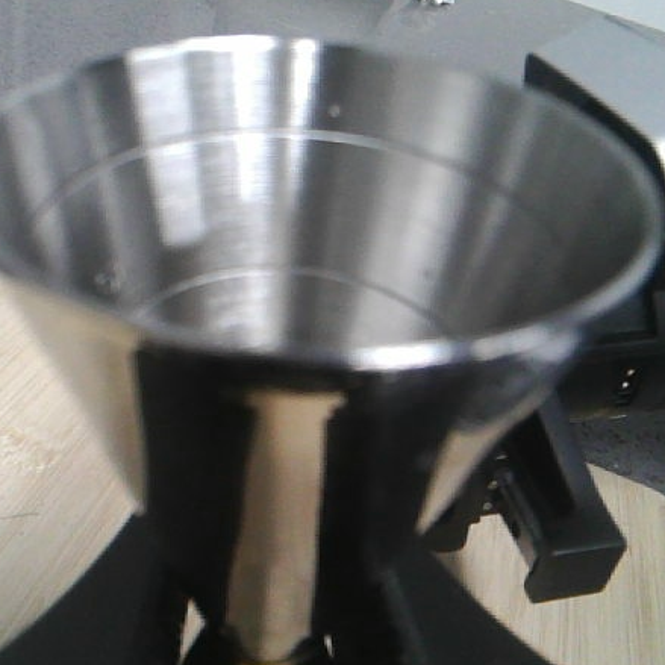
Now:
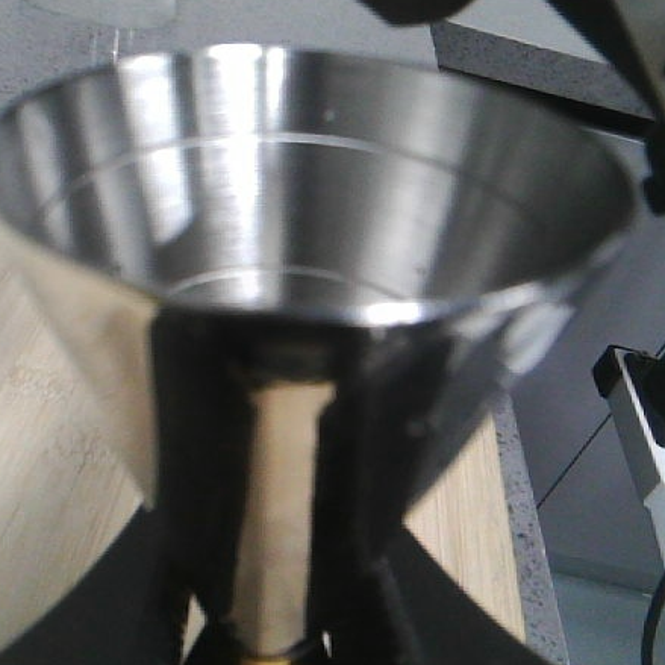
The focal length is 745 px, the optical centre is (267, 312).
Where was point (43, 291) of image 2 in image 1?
moved
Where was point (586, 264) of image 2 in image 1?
on the gripper
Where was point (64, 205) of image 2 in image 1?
moved
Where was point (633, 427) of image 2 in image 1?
out of view
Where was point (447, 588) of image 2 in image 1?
on the gripper
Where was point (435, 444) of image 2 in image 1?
on the gripper
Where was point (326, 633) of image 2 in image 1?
on the gripper
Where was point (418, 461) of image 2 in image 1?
on the gripper
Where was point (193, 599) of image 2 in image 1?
on the gripper
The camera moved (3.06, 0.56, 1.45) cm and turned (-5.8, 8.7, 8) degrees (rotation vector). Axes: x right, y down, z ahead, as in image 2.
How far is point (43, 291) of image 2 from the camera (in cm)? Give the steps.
Match in image 1: it moved, so can't triangulate
Estimated depth ≈ 6.7 cm
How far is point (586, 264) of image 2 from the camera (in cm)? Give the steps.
Match in image 1: it moves with the camera, so can't triangulate
Estimated depth ≈ 7.7 cm
